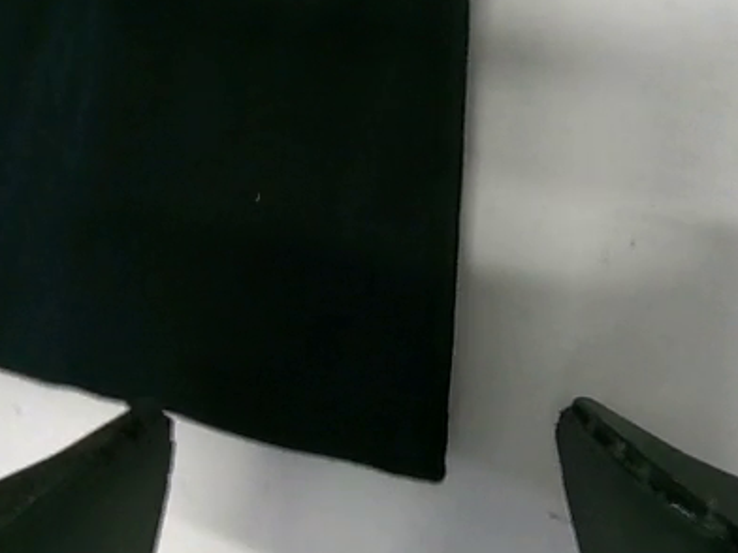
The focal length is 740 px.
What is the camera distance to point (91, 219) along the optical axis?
19.1cm

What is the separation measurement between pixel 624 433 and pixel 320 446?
0.273 ft

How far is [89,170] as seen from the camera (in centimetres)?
18.7

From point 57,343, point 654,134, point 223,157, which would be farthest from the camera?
point 57,343

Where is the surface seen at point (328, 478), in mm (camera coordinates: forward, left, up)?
(185, 11, -52)

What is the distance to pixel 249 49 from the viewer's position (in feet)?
0.547

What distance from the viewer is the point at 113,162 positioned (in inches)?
7.26

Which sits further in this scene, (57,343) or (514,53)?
(57,343)

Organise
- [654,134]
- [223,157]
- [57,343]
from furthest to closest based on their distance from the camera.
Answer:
[57,343] → [223,157] → [654,134]

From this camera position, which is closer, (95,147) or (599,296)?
(599,296)

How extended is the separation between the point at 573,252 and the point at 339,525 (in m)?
0.093

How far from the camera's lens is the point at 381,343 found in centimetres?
16.7

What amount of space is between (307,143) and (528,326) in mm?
62

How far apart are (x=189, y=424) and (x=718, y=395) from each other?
0.437 ft

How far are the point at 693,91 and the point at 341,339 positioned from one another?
0.294 feet

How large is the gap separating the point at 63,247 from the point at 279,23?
0.280ft

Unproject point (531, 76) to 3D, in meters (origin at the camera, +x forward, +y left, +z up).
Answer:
(0.146, -0.032, 0.039)

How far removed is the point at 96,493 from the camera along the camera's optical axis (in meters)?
0.105

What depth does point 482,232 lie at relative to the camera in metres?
0.155

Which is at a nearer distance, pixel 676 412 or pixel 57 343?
pixel 676 412

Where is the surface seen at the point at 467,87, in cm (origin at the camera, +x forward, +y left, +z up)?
(15.2, -2.0, 3.9)

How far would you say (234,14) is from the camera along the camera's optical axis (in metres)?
0.167

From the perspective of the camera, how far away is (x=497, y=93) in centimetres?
15.0
